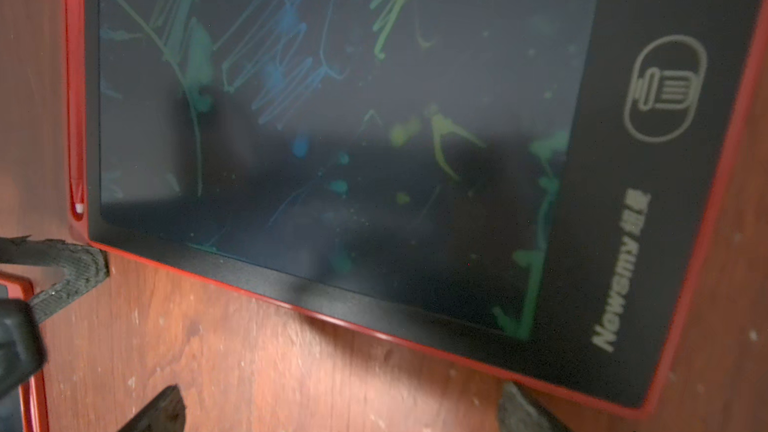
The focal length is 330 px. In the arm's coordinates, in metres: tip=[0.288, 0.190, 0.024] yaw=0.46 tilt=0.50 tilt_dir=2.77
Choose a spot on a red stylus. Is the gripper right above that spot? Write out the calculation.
Red stylus: pixel (78, 130)
Going straight down, the gripper lands at: (364, 380)
Offset right in the image: about -0.132 m
Offset up in the image: about 0.081 m
Image right, in the arm's axes = (cos(yaw), sin(yaw)) = (cos(0.46), sin(0.46)) = (0.896, 0.444)
Image up, in the arm's axes = (-sin(yaw), cos(yaw)) = (-0.444, 0.896)
Move = offset right * image right + offset up * image up = -0.132 * (0.896, 0.444) + 0.081 * (-0.444, 0.896) = (-0.154, 0.014) m
New position = tip + move = (0.288, 0.190) + (-0.154, 0.014) = (0.134, 0.204) m
Length of the move = sqrt((-0.154)^2 + 0.014^2) = 0.155 m
Lined up (within 0.02 m)? 0.155 >= 0.02, so no
